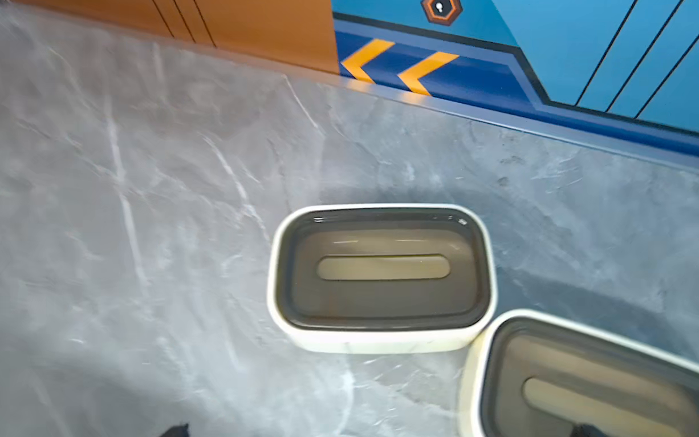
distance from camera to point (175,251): 17.5 inches
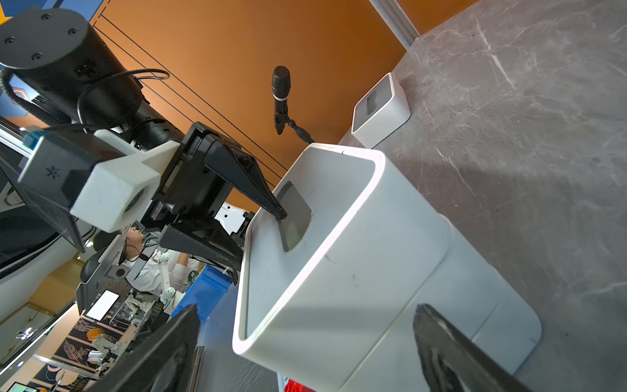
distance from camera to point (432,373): 3.3 inches
